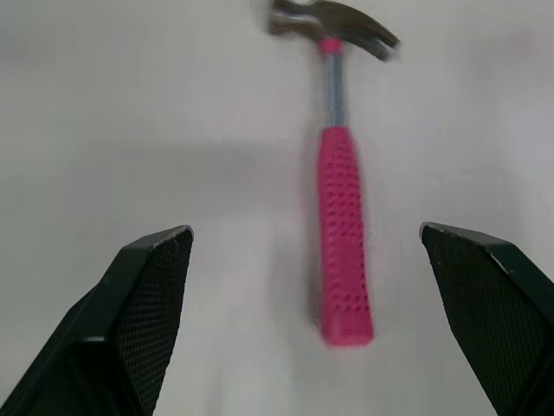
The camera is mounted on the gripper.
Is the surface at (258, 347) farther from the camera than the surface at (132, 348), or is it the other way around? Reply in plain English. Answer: Of the pair the surface at (258, 347) and the surface at (132, 348), the one farther out is the surface at (258, 347).
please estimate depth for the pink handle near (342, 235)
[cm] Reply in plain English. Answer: The camera's distance to the pink handle near (342, 235) comes out to 15.9 centimeters.
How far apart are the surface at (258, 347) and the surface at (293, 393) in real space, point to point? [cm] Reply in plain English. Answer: Measured point to point, the surface at (258, 347) and the surface at (293, 393) are 2.4 centimeters apart.
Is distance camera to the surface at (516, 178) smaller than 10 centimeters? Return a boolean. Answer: False
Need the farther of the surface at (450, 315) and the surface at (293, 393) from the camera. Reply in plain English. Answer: Looking at the surface at (450, 315) and the surface at (293, 393), the one further back is the surface at (293, 393).
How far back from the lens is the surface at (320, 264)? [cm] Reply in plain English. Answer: From the lens, the surface at (320, 264) is about 16.0 centimeters away.
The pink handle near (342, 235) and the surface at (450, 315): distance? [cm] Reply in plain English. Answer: The estimated distance from the surface at (450, 315) to the pink handle near (342, 235) is 7.6 centimeters.
